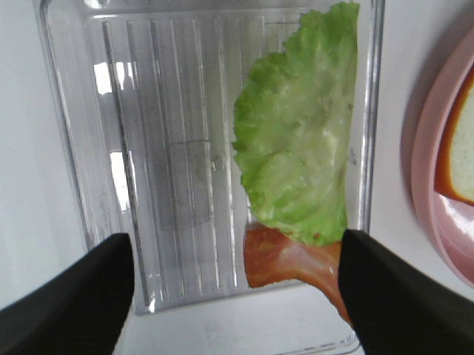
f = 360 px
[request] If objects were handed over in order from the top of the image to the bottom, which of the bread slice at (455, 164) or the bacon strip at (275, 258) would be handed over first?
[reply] the bread slice
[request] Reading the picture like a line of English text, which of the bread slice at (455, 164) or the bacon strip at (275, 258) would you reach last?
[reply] the bread slice
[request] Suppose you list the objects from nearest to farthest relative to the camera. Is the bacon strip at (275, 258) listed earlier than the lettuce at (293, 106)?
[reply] no
